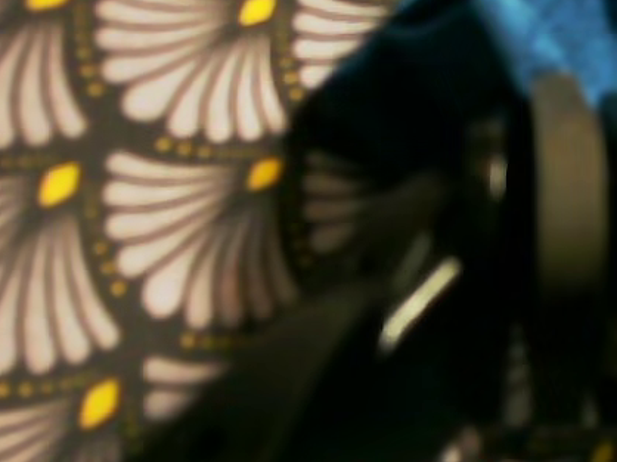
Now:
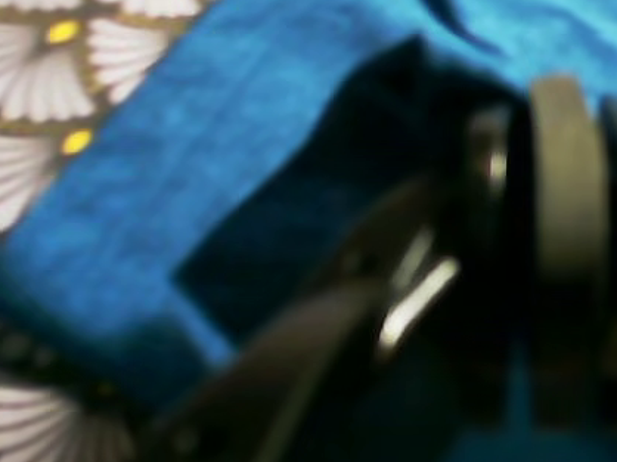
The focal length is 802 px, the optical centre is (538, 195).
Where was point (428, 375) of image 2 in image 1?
on the gripper
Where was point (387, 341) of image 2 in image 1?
on the gripper
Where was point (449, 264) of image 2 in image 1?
on the gripper
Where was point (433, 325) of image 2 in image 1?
on the gripper
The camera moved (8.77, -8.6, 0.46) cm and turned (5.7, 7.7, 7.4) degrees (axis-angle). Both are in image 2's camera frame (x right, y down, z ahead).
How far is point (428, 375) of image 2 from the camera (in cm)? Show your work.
Match in image 1: it moves with the camera, so can't triangulate
Depth ≈ 8.7 cm
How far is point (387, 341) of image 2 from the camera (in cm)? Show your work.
Match in image 1: it moves with the camera, so can't triangulate
Depth ≈ 7.8 cm
